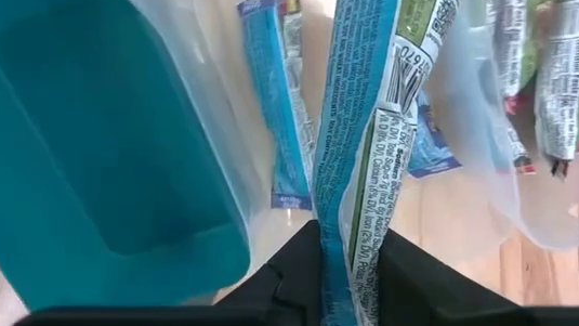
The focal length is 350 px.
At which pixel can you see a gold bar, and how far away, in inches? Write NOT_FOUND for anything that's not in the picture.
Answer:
NOT_FOUND
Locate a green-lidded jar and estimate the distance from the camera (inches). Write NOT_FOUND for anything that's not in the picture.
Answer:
NOT_FOUND
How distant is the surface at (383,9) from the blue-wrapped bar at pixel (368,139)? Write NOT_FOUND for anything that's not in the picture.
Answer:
approx. 1.2 inches
